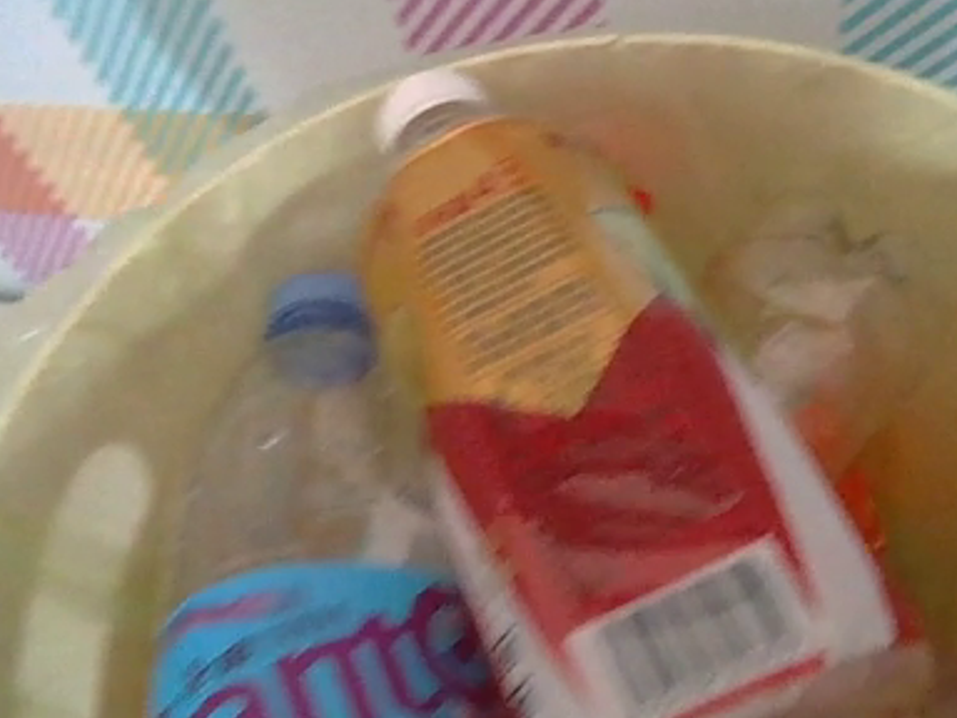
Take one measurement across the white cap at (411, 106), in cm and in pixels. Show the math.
Physical size ≈ 2.6 cm
Endpoints: (377, 123), (470, 80)
Apparent size = √((470 - 377)² + (123 - 80)²) = 102 px
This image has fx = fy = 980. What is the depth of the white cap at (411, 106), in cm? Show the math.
Distance = focal length × physical size / apparent size = 980 × 2.6 / 102 = 25.0 cm
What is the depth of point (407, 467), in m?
0.219
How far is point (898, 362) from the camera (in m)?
0.252
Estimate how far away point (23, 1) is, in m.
0.450
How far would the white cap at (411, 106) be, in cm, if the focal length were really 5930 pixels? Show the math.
Distance = focal length × physical size / apparent size = 5930 × 2.6 / 102 = 151.2 cm
